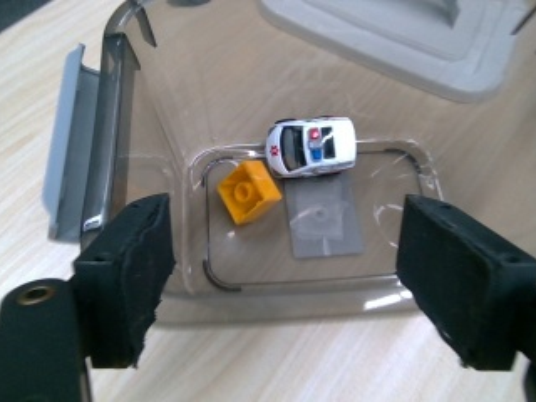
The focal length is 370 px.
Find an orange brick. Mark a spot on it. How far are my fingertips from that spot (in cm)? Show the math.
Where the fingertips would meet: at (285, 225), depth ≈ 11.4 cm
Orange brick: at (250, 193), depth ≈ 25.2 cm
Forward = object depth - fingertip depth = 25.2 - 11.4 = 13.8 cm
Right of the fingertips ≈ -1.2 cm
Down from the fingertips ≈ -1.3 cm
Distance = √(forward² + right² + down²) = √(13.8² + (-1.2)² + (-1.3)²) = 13.9 cm
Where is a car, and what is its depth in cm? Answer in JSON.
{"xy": [310, 146], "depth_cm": 24.6}
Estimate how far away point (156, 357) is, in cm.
23.2
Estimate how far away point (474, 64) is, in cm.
32.4
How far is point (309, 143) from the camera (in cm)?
24.7
